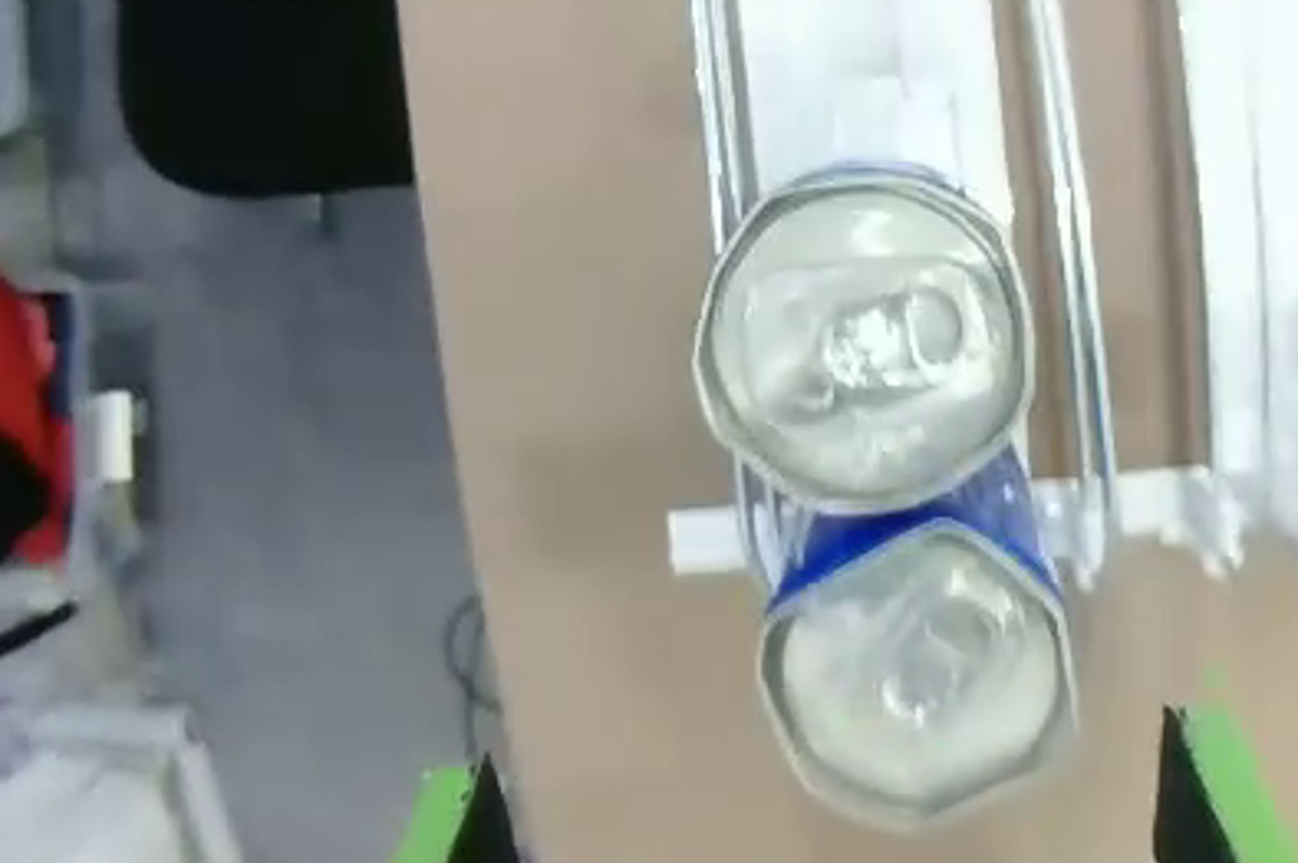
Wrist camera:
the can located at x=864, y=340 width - 51 millimeters
